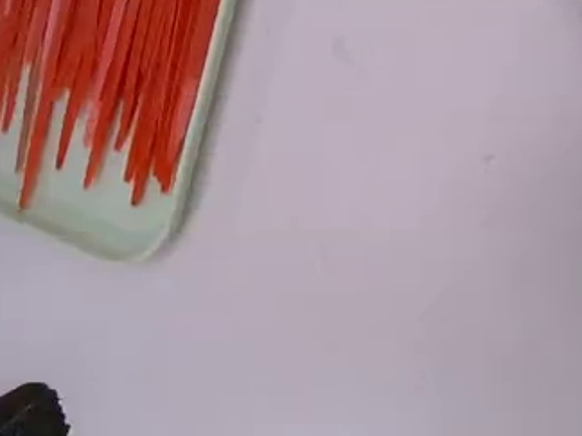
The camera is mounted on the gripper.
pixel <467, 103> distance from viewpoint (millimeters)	261
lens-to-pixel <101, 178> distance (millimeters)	344
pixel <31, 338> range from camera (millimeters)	377
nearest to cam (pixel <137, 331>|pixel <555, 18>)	pixel <555, 18>
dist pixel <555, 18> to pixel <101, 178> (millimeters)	216
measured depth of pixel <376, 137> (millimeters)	280
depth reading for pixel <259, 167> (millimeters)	307
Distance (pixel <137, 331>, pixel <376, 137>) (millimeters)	149
